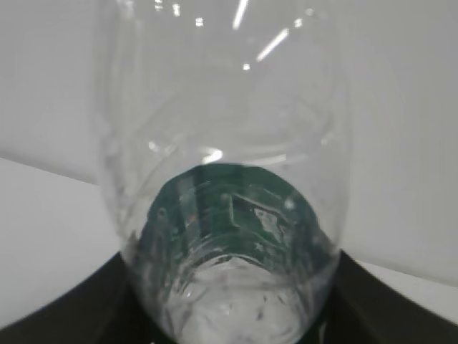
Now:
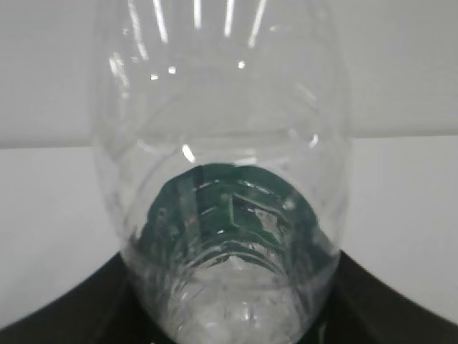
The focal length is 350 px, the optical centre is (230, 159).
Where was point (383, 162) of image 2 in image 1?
hidden
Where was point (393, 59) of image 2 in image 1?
[378, 194]
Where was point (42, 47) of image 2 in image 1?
[91, 95]
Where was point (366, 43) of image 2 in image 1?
[359, 175]
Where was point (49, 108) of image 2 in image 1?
[75, 142]
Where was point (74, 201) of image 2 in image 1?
[75, 237]
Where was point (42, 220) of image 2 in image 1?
[42, 247]
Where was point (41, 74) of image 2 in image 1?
[80, 115]
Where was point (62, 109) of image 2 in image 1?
[87, 147]
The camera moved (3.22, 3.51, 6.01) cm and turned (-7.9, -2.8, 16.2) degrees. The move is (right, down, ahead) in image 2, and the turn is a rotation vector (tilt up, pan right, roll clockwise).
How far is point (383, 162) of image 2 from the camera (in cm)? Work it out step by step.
Same point in image 1: hidden, so can't triangulate
Depth by eye: about 40.5 cm
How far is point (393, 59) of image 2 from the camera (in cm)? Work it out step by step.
Same point in image 1: (378, 194)
Lens distortion: small
Corrected for the turn = (378, 194) rotated by (7.9, 2.8, -16.2) degrees = (396, 100)
Disparity in y = 100 - 59 = 41 px
Pixels from centre = 100 - 159 = -59 px
Depth = (focal length * move down - pixels from centre * move ahead) / disparity = (350 * 3.51 - (-59) * 6.01) / 41 = (1228.5 - (-354.59)) / 41 = 1583.09 / 41 = 38.6 cm
